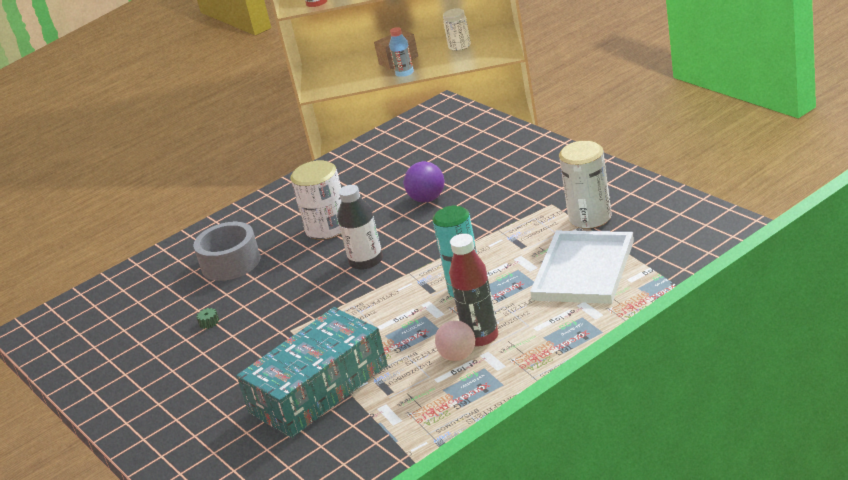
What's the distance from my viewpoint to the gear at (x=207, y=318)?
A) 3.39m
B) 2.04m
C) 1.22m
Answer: B) 2.04m
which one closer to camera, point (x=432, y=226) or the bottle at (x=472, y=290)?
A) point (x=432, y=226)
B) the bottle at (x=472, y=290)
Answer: B) the bottle at (x=472, y=290)
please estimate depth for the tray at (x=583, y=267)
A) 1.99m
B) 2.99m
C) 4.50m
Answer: A) 1.99m
